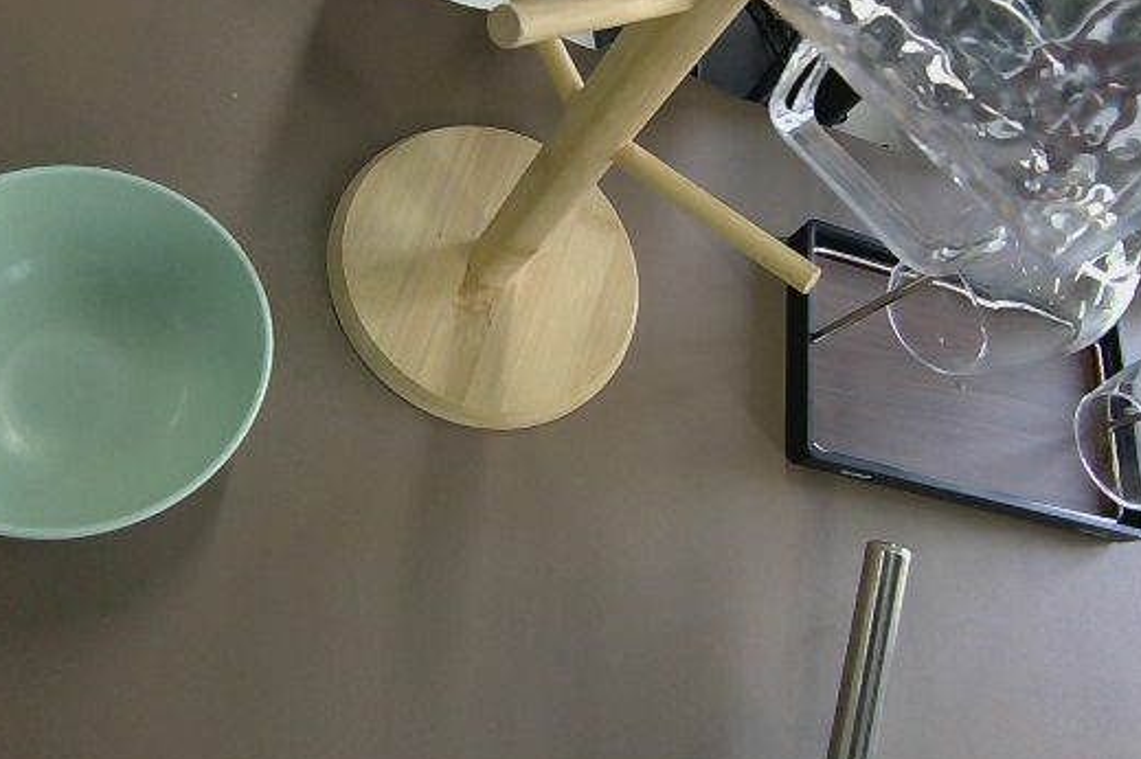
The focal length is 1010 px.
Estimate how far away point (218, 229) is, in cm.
38.1
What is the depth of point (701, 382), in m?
0.497
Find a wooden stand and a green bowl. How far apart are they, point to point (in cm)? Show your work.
Wooden stand: pixel (483, 275), depth ≈ 45.4 cm
Green bowl: pixel (60, 330), depth ≈ 38.9 cm
Difference across the image ≈ 16.0 cm
Depth difference = 45.4 - 38.9 = 6.5 cm
Total distance = √(difference across the image² + depth difference²) = √(16.0² + 6.5²) = 17.3 cm
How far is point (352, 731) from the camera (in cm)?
38.1
